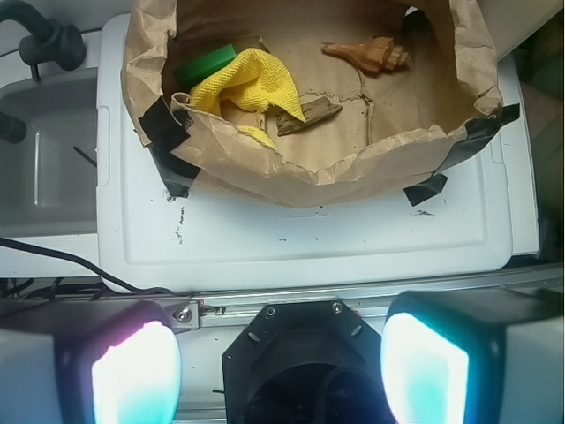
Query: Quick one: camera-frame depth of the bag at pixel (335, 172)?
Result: About 0.156 m.
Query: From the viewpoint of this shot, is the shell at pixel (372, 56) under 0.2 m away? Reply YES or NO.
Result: NO.
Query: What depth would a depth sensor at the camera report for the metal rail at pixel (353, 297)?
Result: About 0.277 m.
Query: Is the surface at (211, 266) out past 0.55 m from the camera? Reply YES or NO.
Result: NO.
